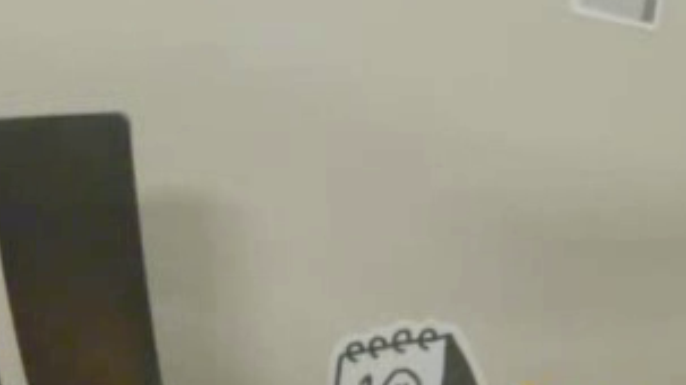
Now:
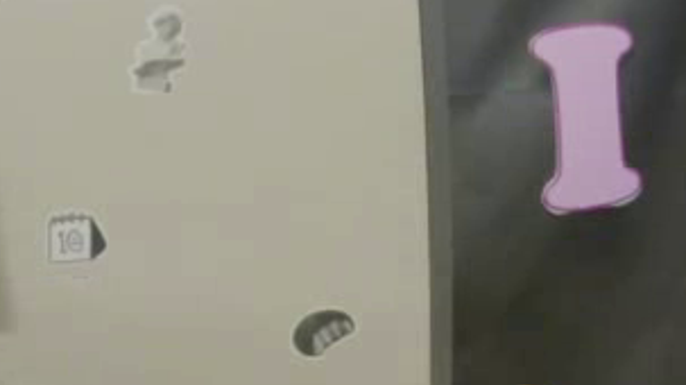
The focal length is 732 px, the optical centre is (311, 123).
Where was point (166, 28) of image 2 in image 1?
out of view
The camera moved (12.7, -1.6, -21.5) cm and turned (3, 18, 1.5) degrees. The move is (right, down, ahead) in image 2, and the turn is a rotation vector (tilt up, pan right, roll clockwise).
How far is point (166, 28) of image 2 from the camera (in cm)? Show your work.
In image 1: out of view, so can't triangulate
Depth by eye ≈ 44.4 cm
